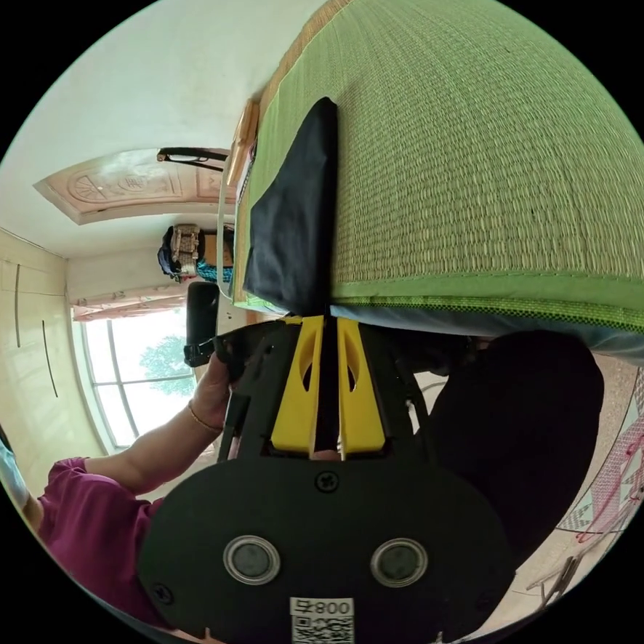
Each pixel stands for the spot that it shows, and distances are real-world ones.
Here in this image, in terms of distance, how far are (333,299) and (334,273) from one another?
1.94 inches

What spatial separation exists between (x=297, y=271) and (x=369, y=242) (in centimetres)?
18.6

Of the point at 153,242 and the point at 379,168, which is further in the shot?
the point at 153,242

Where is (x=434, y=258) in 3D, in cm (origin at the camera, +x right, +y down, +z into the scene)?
(12.7, -7.3, 20.6)

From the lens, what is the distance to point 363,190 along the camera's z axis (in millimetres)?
301

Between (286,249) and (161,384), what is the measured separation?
5587 mm

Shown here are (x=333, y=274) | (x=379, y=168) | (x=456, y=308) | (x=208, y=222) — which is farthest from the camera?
(x=208, y=222)

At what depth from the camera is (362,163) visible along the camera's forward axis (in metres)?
0.297

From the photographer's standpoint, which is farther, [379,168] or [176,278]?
[176,278]

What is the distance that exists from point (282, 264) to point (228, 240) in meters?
3.670

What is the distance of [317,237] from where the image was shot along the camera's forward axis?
0.386m

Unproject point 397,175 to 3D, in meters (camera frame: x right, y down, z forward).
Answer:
(0.106, -0.211, 0.238)

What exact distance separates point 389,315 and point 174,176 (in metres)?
3.129

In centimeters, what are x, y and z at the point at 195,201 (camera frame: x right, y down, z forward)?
(-203.5, -192.5, 260.6)

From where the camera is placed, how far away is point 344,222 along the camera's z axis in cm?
35.2

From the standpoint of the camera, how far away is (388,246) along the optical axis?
267 mm

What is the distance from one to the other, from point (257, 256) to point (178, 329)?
15.358 feet

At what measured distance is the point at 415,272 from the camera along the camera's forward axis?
231 millimetres

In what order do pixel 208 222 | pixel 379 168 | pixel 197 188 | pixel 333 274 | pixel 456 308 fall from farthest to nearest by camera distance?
pixel 208 222 > pixel 197 188 > pixel 333 274 > pixel 379 168 > pixel 456 308

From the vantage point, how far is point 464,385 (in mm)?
240

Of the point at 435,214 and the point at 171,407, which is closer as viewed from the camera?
the point at 435,214

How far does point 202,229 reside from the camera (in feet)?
10.800

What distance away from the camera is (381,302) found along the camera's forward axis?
298 millimetres
